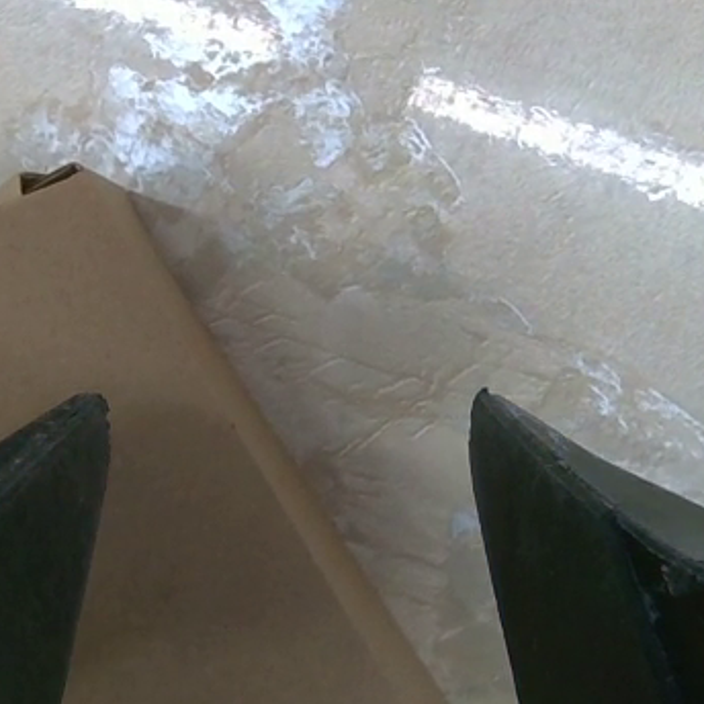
What about the cardboard box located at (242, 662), within 3 cm of the jaw tips? Answer yes or no.

No

